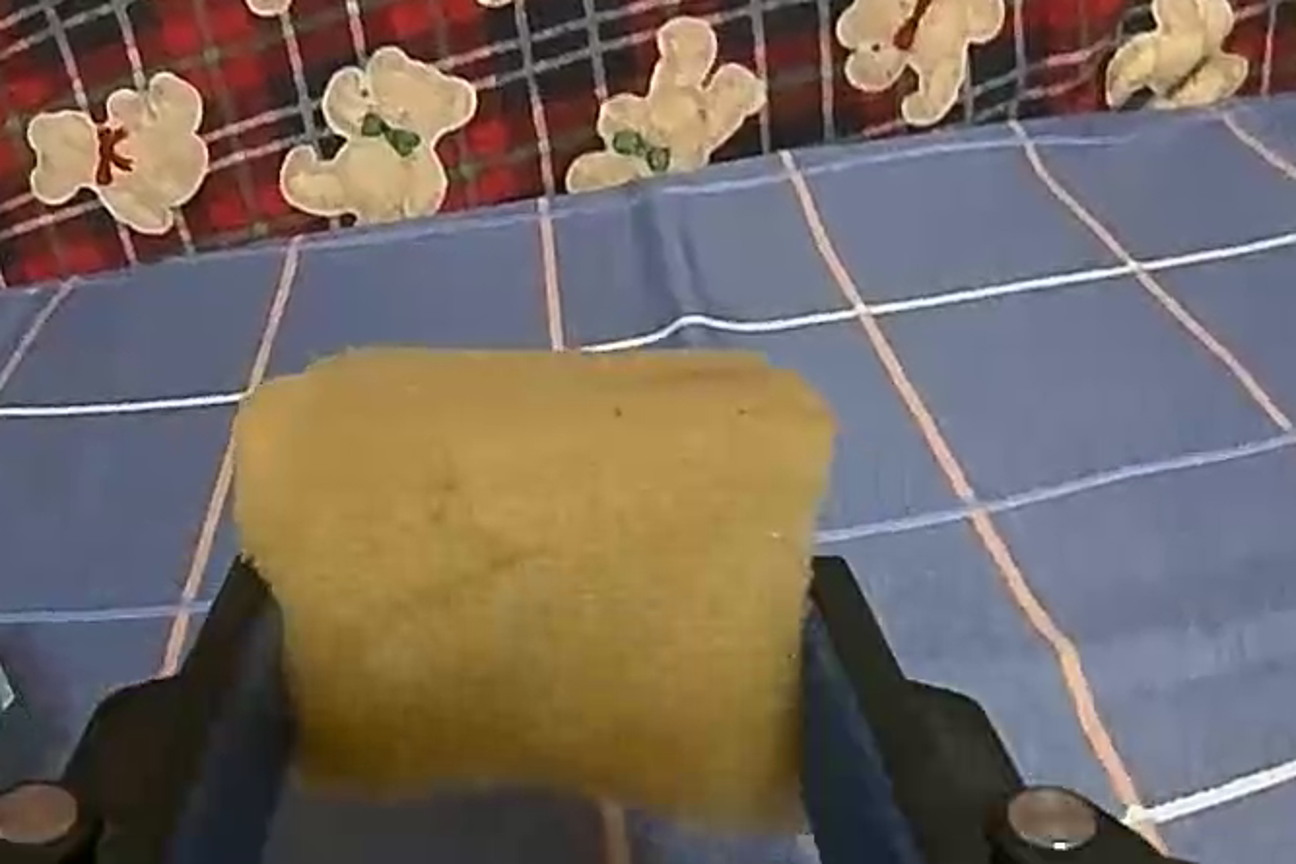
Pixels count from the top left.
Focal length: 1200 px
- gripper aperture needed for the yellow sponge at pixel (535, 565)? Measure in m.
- 0.055m
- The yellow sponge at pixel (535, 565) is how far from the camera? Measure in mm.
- 107mm
